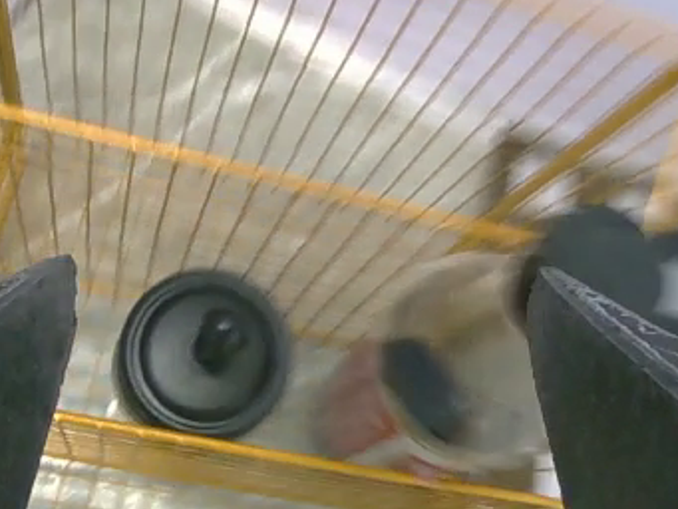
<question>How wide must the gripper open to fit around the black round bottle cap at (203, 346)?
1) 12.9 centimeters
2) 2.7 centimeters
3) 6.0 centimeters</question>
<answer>3)</answer>
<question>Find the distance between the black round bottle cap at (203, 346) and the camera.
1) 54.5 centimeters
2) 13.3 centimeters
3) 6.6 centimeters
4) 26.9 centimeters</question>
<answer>4)</answer>
